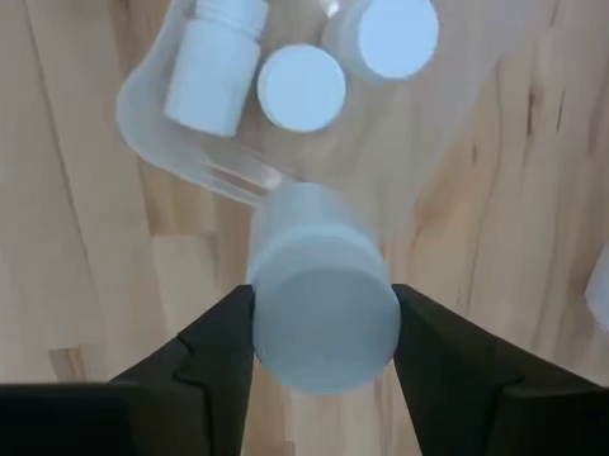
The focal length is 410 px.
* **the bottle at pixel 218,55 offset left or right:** 1.7 inches left
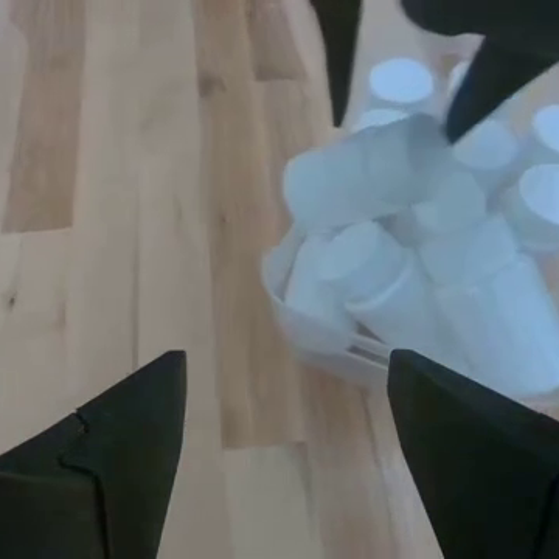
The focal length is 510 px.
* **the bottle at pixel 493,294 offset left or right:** 3.5 inches right
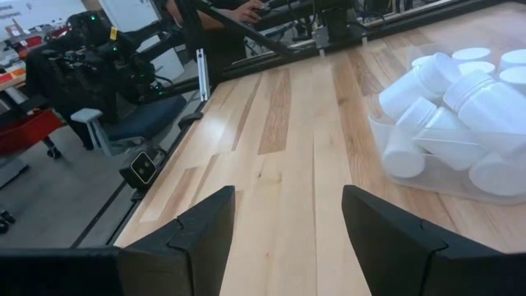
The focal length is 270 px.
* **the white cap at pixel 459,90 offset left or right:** 6.3 inches right
